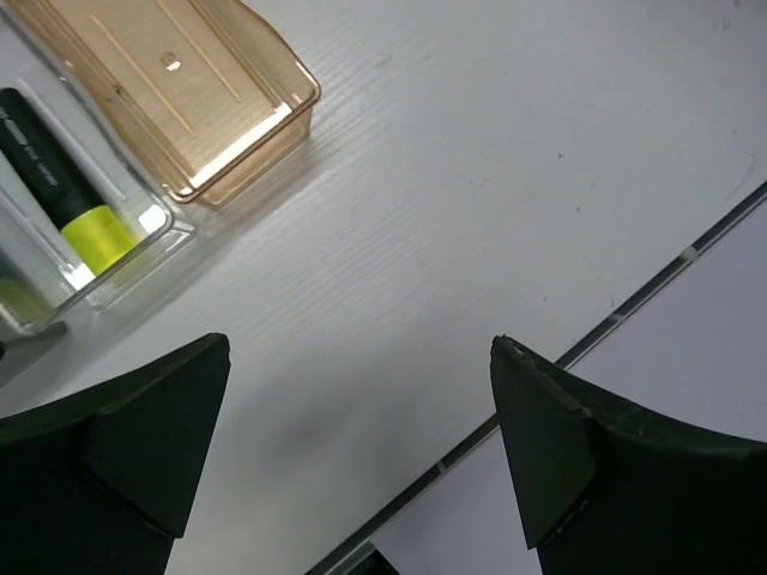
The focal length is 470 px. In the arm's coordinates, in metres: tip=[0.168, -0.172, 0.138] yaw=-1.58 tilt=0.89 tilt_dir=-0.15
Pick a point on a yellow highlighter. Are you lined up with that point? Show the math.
Yellow highlighter: at (60, 186)
Going straight down, the gripper lands at: (330, 318)
Error right in the picture ≈ -0.138 m
Error up in the picture ≈ 0.070 m
Picture right, in the arm's axes = (cos(yaw), sin(yaw)) = (cos(-1.58), sin(-1.58)) = (-0.009, -1.000)
Picture up, in the arm's axes = (-sin(yaw), cos(yaw)) = (1.000, -0.009)
Move = error right · picture right + error up · picture up = -0.138 · (-0.009, -1.000) + 0.070 · (1.000, -0.009) = (0.071, 0.137) m
Goal = tip + move = (0.168, -0.172) + (0.071, 0.137) = (0.239, -0.035) m
Length of the move = √(0.071² + 0.137²) = 0.154 m
Lined up (within 0.02 m)? 0.154 ≥ 0.02, so no
